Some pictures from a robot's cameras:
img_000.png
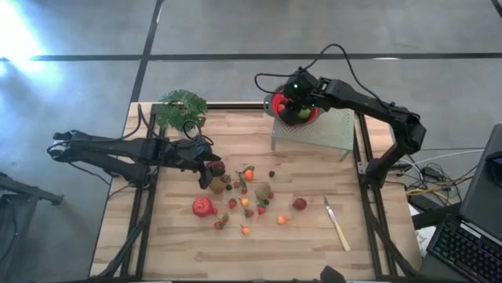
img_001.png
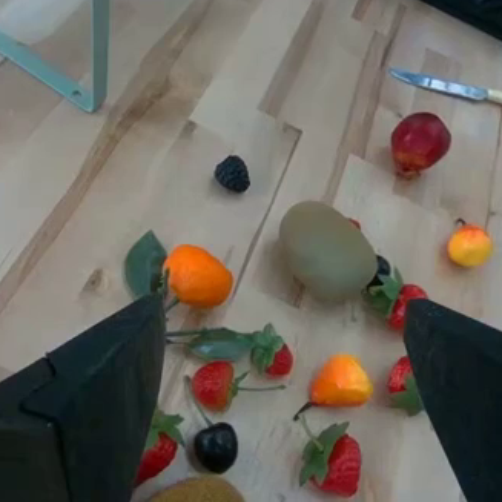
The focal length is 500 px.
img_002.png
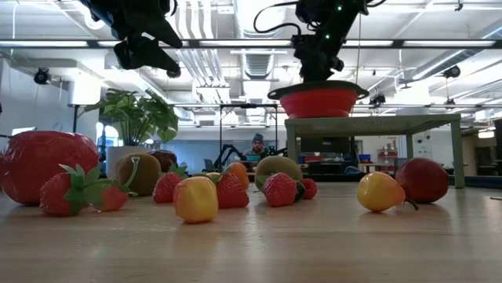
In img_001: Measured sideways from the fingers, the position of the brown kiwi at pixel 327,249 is 4.3 centimeters right.
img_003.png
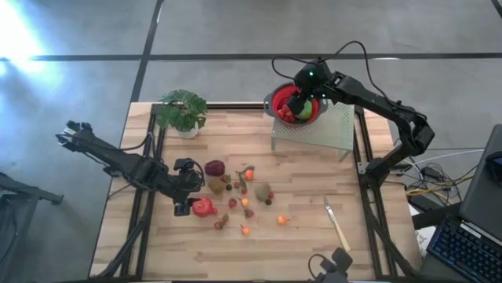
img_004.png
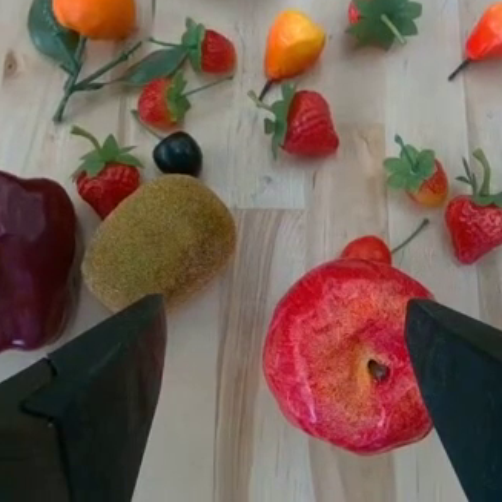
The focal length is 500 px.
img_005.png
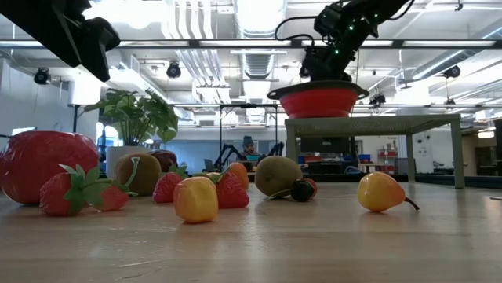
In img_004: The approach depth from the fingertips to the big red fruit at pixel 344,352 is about 6.1 centimeters.
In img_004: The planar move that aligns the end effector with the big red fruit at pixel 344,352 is 2.7 centimeters right and 4.9 centimeters down.
